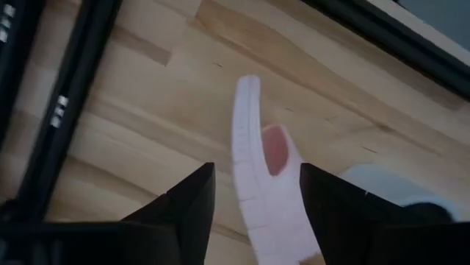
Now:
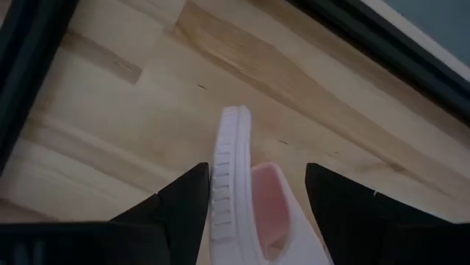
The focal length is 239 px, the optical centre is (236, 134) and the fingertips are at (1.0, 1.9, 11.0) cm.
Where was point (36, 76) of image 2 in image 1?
[95, 62]
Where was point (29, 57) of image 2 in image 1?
[91, 47]
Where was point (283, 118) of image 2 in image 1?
[287, 89]
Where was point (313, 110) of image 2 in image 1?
[312, 82]
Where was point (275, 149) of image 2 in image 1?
[281, 115]
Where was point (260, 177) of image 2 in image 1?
[269, 134]
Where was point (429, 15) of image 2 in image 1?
out of view
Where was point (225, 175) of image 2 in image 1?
[241, 128]
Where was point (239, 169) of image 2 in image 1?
[251, 123]
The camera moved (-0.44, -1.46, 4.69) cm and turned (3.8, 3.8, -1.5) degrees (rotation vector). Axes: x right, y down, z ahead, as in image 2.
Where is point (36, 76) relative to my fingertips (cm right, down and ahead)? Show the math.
In image 1: (95, 62)
Lens distortion: small
Without the rotation = (95, 62) rotated by (-3.8, -3.8, 1.5) degrees = (77, 72)
Shift in x = 77 − 36 = 41 px
Pixels from centre = 77 − 236 = -159 px
Depth = (focal length × move right − pixels from centre × move ahead) ÷ shift = (239 × (-0.44) − (-159) × 4.69) ÷ 41 = (-105.16 − (-745.71)) ÷ 41 = 640.55 ÷ 41 = 15.6 cm
Right of the camera ≈ -13.3 cm
Down from the camera ≈ -3.8 cm
Offset = (right, down, depth) − fingertips = (-13.3, -3.8, 15.6) − (1.0, 1.9, 11.0) = (-14.3, -5.7, 4.6) cm
Between the fingers? no
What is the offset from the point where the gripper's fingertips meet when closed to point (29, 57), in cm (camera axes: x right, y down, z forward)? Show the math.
In image 1: (91, 47)
Lens distortion: small
Without the rotation = (91, 47) rotated by (-3.8, -3.8, 1.5) degrees = (74, 57)
Shift in x = 74 − 29 = 45 px
Pixels from centre = 74 − 236 = -162 px
Depth = (focal length × move right − pixels from centre × move ahead) ÷ shift = (239 × (-0.44) − (-162) × 4.69) ÷ 45 = (-105.16 − (-759.78)) ÷ 45 = 654.62 ÷ 45 = 14.5 cm
Right of the camera ≈ -12.8 cm
Down from the camera ≈ -4.8 cm
Offset = (right, down, depth) − fingertips = (-12.8, -4.8, 14.5) − (1.0, 1.9, 11.0) = (-13.8, -6.7, 3.5) cm
Between the fingers? no
